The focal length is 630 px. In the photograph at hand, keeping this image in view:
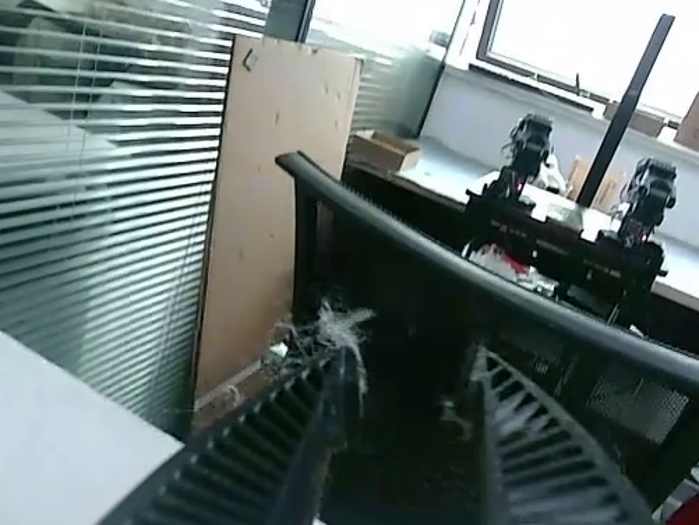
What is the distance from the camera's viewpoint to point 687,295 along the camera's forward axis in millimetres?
1313

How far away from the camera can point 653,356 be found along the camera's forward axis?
48.5cm

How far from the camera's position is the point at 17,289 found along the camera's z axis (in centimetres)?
92.4

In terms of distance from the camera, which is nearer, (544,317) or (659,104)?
(544,317)

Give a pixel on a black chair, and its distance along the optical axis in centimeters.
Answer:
(515,305), 52.3 centimeters

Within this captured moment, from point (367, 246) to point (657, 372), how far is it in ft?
0.909

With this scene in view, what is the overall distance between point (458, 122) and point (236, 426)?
2.083 m

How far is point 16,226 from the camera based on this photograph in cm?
88.7

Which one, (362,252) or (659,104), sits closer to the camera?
(362,252)

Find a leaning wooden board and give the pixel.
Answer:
(278, 208)

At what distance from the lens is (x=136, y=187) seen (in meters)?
1.034

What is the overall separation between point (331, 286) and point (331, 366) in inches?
20.84

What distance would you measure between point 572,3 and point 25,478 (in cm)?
192.1

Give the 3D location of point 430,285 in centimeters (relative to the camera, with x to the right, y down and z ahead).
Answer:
(7.5, 2.1, 57.7)

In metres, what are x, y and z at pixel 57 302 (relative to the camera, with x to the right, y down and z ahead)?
(-0.444, 0.061, 0.994)

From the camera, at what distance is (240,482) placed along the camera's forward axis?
0.095m

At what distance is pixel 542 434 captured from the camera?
0.100 m

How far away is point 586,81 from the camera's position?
1.898 m

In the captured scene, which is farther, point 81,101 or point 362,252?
point 81,101
